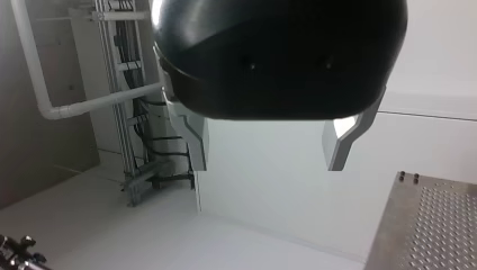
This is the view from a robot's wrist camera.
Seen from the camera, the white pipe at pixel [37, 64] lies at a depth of 60 in.
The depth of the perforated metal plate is 25 in.
